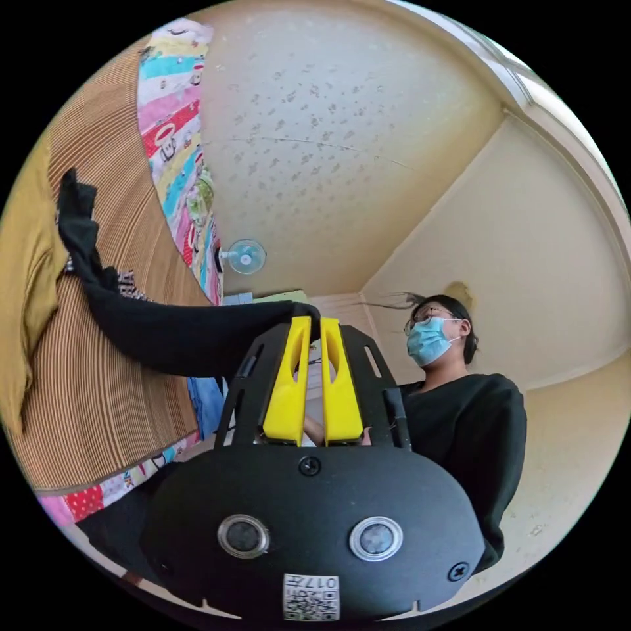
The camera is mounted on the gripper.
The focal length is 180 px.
Prompt: What distance is point column 228, row 238 from the camera at? I need it in meters.
Response: 1.72

Prompt: How far off is point column 230, row 171 from whoever took this picture? I need it in meters.
Response: 1.06

Prompt: Check: point column 348, row 197 nearer than 3.4 m to camera?
Response: yes

Prompt: how far is point column 348, row 197 from point column 230, row 171 in real life
I need it in meters.
Response: 1.16

Prompt: From point column 228, row 238, how far is point column 169, row 214? I need it in meters.
Response: 1.24

Prompt: From the camera's viewpoint, is point column 361, row 246 closer in than point column 281, row 162?
Response: no

Prompt: Quick one: depth of point column 169, row 214? I need it in meters.
Response: 0.59

